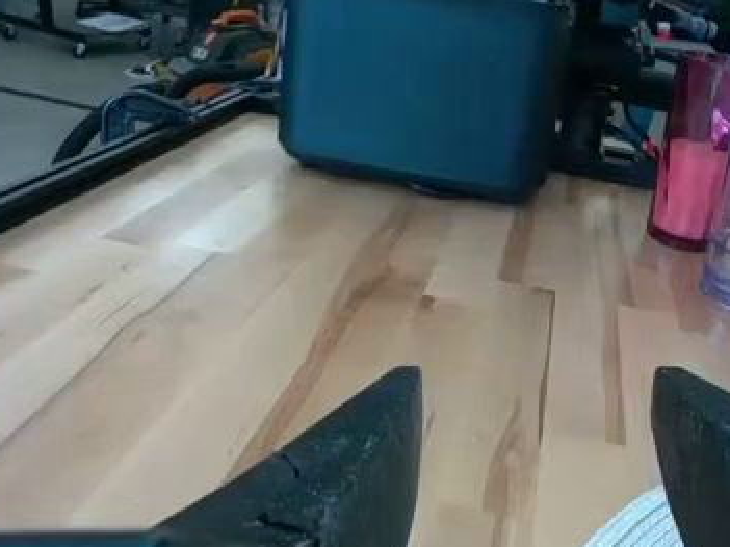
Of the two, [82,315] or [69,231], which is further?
[69,231]

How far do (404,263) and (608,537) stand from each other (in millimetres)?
245

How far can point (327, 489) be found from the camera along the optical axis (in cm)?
6.7

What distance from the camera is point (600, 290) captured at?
44.7 centimetres

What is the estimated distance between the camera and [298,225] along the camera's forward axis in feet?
1.681

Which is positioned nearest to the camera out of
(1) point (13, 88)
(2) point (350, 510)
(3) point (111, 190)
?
(2) point (350, 510)

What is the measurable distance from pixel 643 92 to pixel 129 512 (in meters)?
0.600

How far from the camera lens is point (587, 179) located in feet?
2.142

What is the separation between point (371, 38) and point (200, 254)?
231 mm

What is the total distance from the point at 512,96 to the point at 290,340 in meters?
0.297

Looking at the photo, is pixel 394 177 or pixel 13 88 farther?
pixel 13 88

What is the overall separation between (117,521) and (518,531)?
0.511ft

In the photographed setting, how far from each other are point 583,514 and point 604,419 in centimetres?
6.8

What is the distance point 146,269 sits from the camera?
1.459 ft

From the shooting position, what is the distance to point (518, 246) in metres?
0.502

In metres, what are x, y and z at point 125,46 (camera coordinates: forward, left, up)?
(4.311, 1.402, 1.358)

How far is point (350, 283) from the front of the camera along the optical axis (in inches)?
17.33

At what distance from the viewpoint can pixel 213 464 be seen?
0.977 feet

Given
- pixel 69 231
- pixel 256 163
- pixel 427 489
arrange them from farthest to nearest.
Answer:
pixel 256 163 > pixel 69 231 > pixel 427 489

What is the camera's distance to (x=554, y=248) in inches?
19.75

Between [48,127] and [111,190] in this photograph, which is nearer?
[111,190]

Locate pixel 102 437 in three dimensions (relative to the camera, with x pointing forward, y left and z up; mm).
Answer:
(312, 111, -71)

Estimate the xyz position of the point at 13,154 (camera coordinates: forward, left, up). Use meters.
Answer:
(2.783, 1.304, 0.447)
